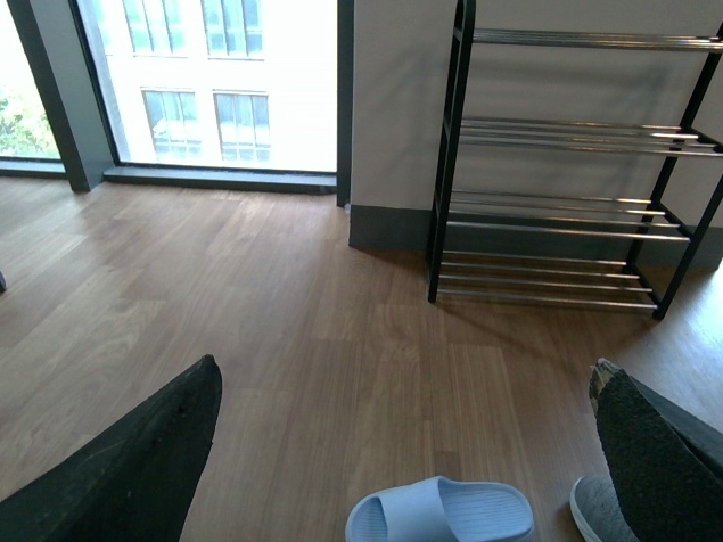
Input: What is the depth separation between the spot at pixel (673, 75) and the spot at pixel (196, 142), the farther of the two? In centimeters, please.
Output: 82.0 centimeters
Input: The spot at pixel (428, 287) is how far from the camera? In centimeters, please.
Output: 100.4 centimeters
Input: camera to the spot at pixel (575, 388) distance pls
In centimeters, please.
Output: 76.2 centimeters
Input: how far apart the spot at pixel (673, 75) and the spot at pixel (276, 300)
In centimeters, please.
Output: 93.8 centimeters
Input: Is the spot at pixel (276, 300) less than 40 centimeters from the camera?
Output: No
